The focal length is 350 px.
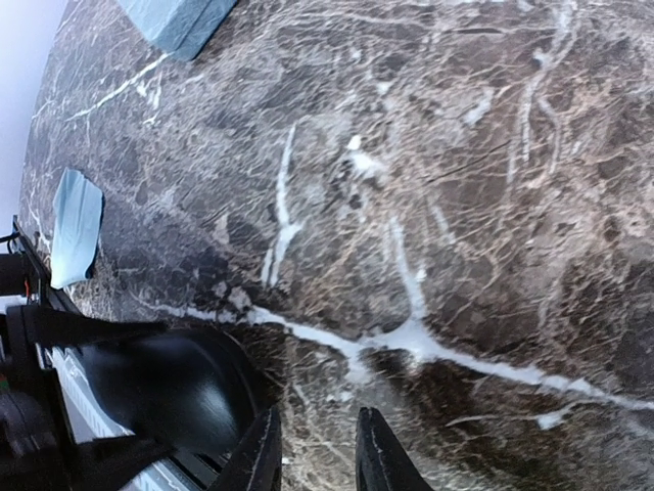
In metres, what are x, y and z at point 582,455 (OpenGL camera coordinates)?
(0.092, -0.072, -0.082)

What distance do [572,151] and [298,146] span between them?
10.5 centimetres

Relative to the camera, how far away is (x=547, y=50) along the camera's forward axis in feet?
0.294

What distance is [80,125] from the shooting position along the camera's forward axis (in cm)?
29.0

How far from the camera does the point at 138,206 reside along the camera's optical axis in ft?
0.700

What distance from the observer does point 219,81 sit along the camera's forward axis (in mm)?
172

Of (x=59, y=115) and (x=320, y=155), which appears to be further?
(x=59, y=115)

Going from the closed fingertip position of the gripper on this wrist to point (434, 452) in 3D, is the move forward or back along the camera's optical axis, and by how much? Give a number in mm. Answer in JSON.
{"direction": "forward", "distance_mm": 18}

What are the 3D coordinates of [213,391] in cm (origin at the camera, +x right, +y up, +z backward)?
(-4.1, -5.7, -12.6)

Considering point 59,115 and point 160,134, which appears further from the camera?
point 59,115

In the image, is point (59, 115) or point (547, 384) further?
point (59, 115)

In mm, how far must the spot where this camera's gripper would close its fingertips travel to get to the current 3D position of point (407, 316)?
49

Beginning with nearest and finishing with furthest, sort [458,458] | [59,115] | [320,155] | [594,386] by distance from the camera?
[594,386] < [458,458] < [320,155] < [59,115]

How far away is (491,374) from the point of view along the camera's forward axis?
10.3 centimetres

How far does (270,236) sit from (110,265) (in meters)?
0.163

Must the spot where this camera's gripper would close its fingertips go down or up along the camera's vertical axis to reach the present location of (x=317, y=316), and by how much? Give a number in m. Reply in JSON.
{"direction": "up", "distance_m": 0.024}

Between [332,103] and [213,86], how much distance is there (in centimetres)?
8.1

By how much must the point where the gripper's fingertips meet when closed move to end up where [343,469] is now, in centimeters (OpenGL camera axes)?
(1.1, -4.5, -3.9)

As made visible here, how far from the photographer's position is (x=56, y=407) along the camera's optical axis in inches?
5.78

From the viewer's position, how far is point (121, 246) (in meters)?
0.227

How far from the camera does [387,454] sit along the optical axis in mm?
68

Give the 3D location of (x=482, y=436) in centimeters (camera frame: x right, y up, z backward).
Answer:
(5.9, -6.7, -10.3)

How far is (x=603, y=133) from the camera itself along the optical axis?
8.2 centimetres

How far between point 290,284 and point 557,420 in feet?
0.382

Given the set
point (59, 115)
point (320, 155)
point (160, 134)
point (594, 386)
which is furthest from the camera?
point (59, 115)

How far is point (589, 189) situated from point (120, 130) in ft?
0.952

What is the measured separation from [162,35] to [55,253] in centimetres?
28.7
